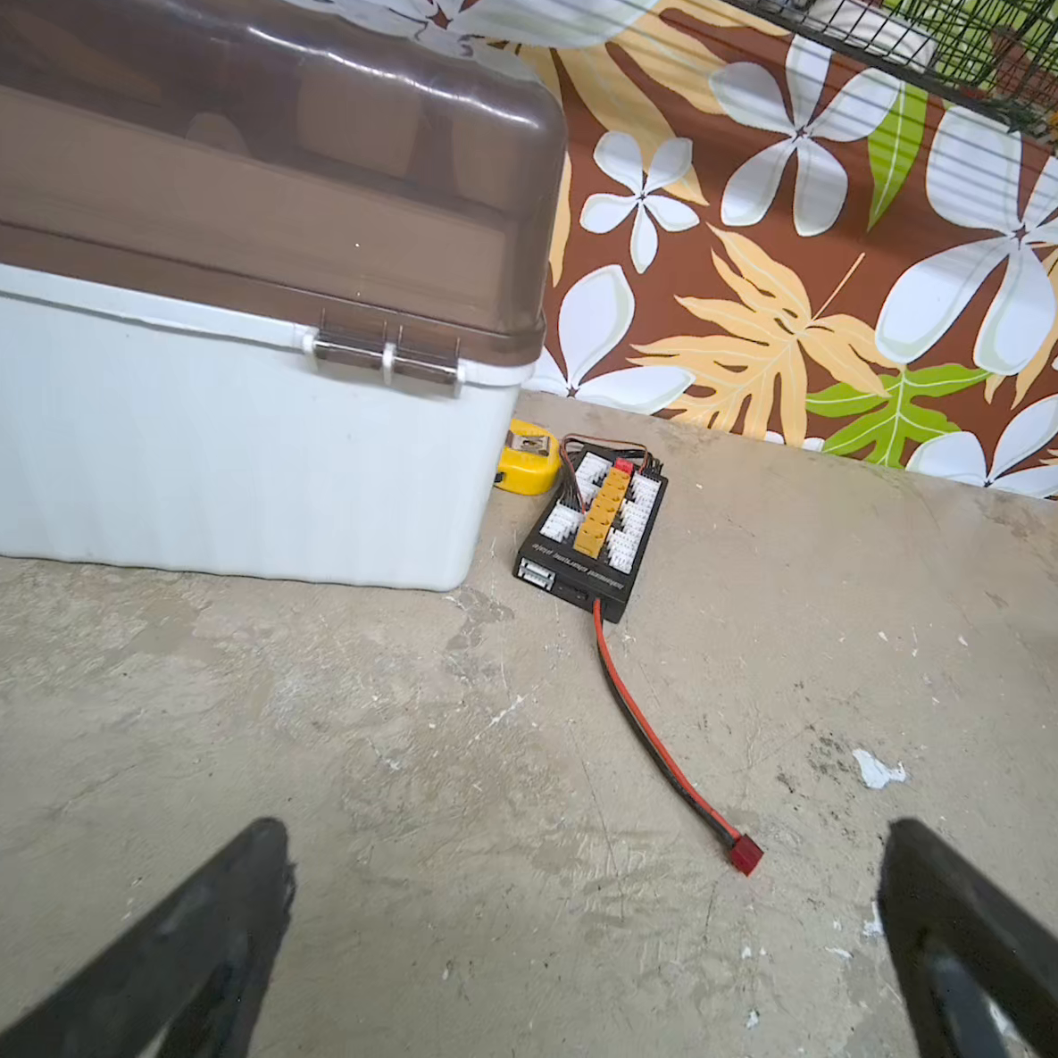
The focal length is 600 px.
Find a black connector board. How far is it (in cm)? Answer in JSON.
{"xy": [580, 576], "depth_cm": 33.9}
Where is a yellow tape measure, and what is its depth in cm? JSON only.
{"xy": [527, 471], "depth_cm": 39.7}
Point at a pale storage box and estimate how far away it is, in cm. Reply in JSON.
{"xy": [139, 241], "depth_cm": 19.3}
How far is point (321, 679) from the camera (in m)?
0.266
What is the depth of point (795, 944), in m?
0.240
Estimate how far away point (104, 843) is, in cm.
20.0
